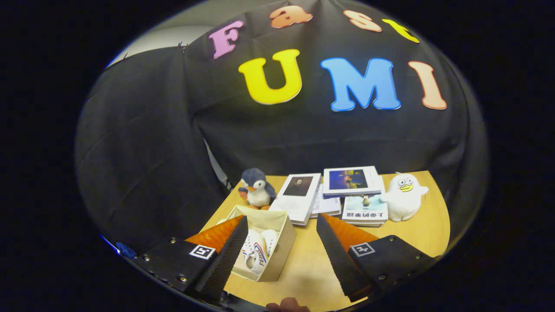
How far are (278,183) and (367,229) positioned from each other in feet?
1.823

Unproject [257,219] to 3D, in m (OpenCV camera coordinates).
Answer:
(-0.090, 0.246, 0.476)

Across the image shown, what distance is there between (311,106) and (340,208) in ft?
1.764

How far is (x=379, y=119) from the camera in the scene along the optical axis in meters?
0.539

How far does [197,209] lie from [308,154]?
3.042ft

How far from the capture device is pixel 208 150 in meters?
1.072

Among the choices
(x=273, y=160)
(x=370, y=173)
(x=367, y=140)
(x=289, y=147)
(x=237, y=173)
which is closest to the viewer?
(x=370, y=173)

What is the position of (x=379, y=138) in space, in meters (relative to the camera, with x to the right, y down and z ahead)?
(0.492, -0.131, 0.588)

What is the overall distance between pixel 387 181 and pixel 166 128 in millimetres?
1407

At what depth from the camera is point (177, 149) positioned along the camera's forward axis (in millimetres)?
814

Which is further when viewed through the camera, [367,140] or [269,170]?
[269,170]

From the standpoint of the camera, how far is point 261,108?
74.0cm

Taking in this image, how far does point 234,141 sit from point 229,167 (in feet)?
0.906

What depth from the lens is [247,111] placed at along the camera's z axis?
2.554ft

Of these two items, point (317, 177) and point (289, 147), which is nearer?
point (317, 177)

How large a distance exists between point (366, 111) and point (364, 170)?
31.8 centimetres

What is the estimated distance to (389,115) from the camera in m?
0.502

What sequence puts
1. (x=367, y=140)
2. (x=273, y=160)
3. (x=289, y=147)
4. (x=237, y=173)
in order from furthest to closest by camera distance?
(x=237, y=173), (x=273, y=160), (x=289, y=147), (x=367, y=140)

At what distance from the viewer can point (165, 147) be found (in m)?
0.721

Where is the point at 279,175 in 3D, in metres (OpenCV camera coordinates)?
(-0.020, 0.109, 0.949)

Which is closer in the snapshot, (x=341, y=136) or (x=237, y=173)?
(x=341, y=136)

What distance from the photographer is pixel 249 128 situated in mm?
837

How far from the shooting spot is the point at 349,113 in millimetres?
590
